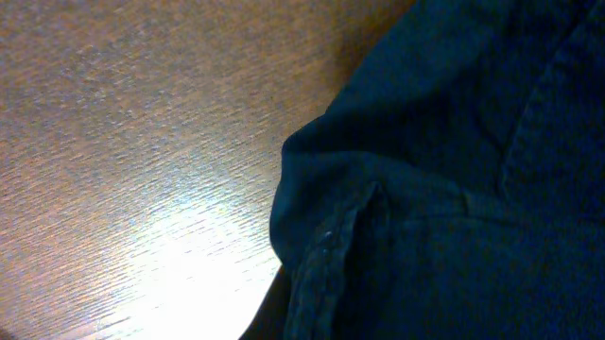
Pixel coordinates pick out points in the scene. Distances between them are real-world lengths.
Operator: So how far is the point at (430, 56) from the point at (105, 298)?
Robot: 19.8 centimetres
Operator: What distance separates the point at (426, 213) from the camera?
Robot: 13.3 centimetres
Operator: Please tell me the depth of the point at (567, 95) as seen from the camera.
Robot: 12.7 centimetres
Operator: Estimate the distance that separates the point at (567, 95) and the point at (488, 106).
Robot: 3.2 centimetres
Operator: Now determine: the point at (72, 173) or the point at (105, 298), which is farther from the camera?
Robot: the point at (105, 298)
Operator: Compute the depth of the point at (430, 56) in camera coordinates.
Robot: 11.6 centimetres
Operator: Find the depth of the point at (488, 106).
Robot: 12.9 centimetres
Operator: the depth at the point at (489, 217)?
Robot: 14.1 centimetres
